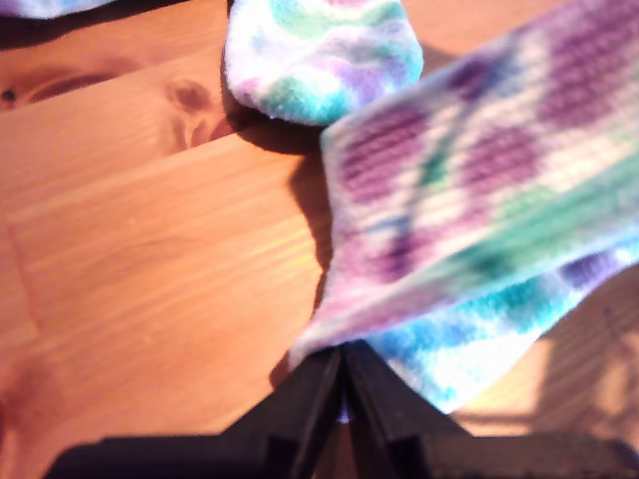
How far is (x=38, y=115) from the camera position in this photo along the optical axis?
0.179m

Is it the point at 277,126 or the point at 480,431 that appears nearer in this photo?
the point at 480,431

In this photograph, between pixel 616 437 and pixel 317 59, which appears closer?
pixel 616 437

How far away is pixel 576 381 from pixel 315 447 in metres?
0.093

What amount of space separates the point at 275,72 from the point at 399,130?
2.34 inches

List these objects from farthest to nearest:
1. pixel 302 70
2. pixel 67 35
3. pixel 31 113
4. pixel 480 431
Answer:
pixel 67 35, pixel 31 113, pixel 302 70, pixel 480 431

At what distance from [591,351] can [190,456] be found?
0.436 feet

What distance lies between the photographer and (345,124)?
0.148m

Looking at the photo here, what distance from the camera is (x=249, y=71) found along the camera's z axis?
0.578 ft

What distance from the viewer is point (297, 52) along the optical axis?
0.188m

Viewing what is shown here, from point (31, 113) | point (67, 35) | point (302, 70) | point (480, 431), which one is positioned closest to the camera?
point (480, 431)

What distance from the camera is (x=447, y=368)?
0.410 ft

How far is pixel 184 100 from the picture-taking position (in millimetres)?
186

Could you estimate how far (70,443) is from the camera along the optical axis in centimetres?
12.4

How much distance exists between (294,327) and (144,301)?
0.155ft

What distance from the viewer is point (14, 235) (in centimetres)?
15.4

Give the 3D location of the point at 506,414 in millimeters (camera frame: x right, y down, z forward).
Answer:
(54, 51, 132)

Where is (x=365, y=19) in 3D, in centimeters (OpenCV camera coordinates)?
(1.9, -9.0, 19.0)

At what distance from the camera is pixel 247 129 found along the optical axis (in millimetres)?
179

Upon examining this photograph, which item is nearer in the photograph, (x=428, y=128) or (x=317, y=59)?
(x=428, y=128)

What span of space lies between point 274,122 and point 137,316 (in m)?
0.089

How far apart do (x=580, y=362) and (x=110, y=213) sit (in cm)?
16.0

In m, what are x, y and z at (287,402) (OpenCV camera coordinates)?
(-0.006, 0.032, 0.090)
